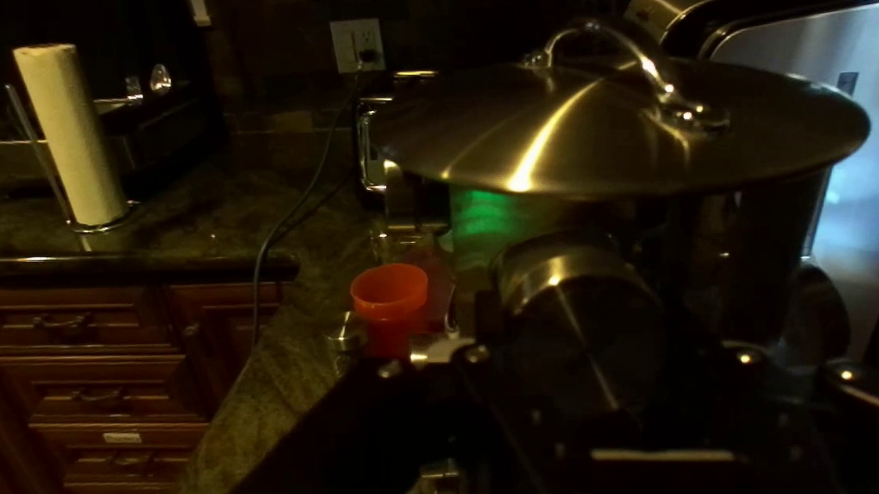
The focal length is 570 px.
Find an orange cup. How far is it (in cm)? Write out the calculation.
Position in the image: (388, 290)
Edges: (355, 311), (421, 311)
Size in pixels = 421 - 355 = 66 px
Actual size ≈ 6.2 cm
Depth = focal length × actual size / size in pixels = 570 × 6.2 / 66 = 53.5 cm
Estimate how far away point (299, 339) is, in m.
0.671
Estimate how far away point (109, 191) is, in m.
0.988
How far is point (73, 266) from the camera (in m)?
0.917
